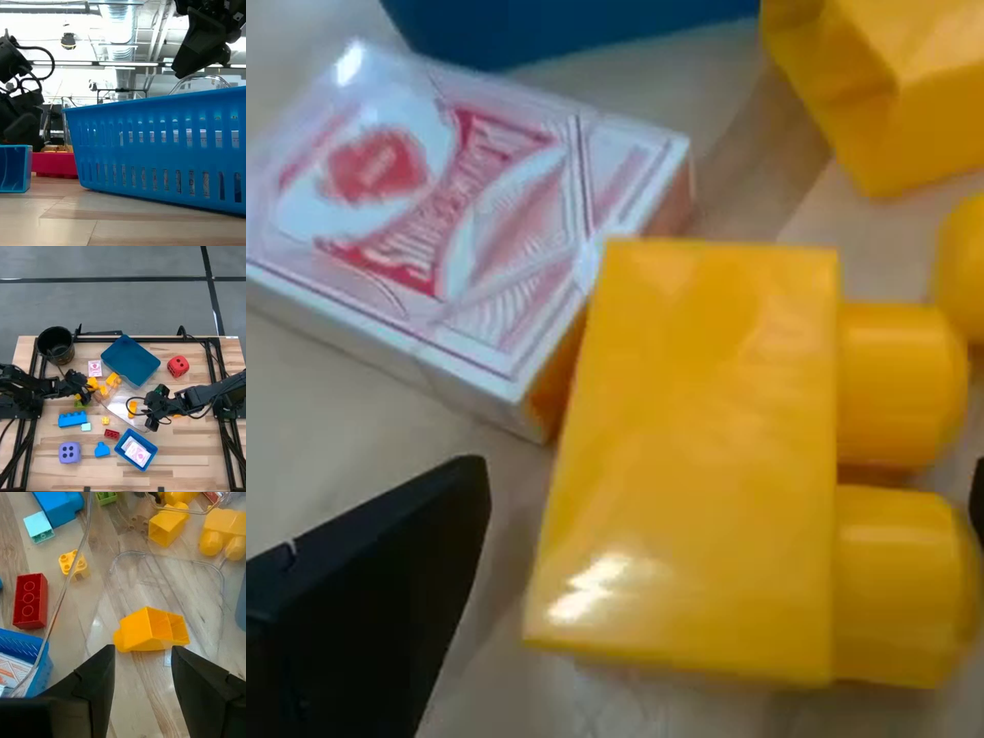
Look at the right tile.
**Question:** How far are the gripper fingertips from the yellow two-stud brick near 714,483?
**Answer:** approximately 0.02 meters

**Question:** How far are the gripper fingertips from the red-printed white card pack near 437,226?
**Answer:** approximately 0.08 meters

